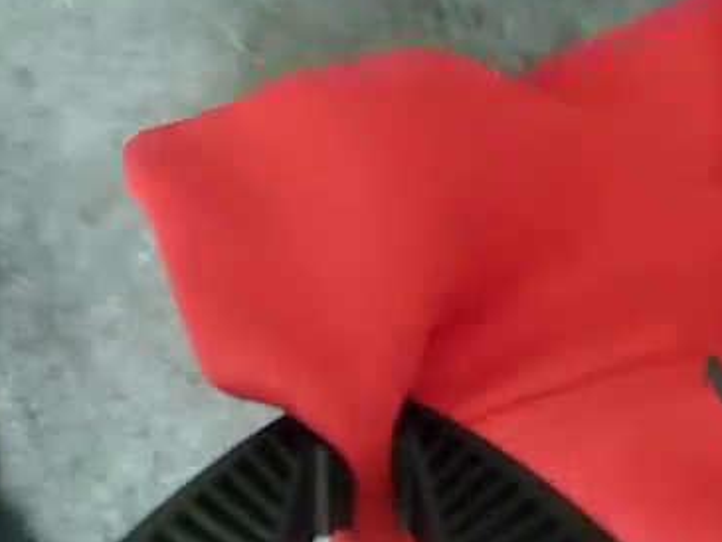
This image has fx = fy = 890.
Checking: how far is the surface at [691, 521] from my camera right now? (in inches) That's 7.6 inches.
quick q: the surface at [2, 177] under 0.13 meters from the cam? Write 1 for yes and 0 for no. 0
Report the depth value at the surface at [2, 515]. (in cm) I'd estimate 26.4 centimeters.
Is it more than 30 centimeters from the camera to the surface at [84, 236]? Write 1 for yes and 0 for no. 0
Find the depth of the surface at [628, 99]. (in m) It's 0.190 meters away.
